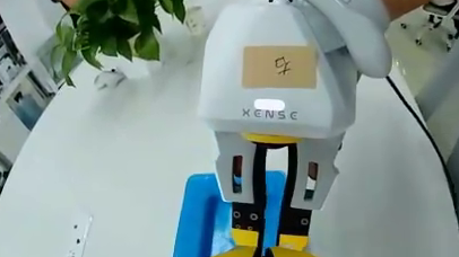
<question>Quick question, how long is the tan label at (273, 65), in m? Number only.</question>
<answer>0.025</answer>
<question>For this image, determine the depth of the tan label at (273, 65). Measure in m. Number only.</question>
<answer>0.079</answer>
